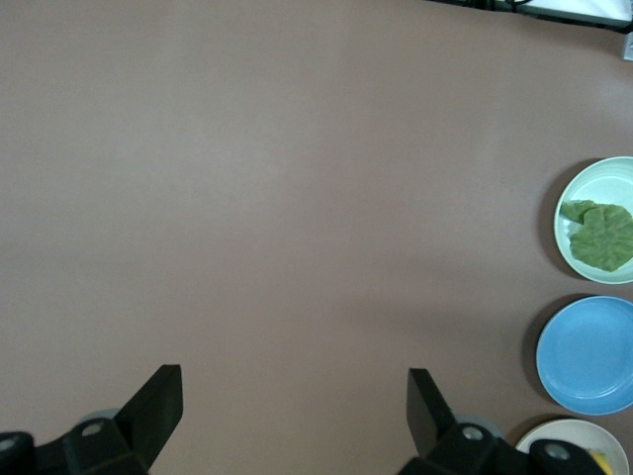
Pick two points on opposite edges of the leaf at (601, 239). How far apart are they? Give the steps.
Actual size ≈ 10.1 cm
Opposite edges: (601, 205), (601, 268)
Size in pixels = 268 - 205 = 63 px
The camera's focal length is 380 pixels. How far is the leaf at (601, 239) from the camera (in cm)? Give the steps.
Depth = focal length * actual size / size in pixels = 380 * 10.1 / 63 = 60.9 cm
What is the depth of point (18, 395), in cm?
64.4
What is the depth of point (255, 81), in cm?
59.8
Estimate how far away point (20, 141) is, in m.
0.608
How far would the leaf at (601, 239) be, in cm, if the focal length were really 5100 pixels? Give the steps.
Depth = focal length * actual size / size in pixels = 5100 * 10.1 / 63 = 817.6 cm
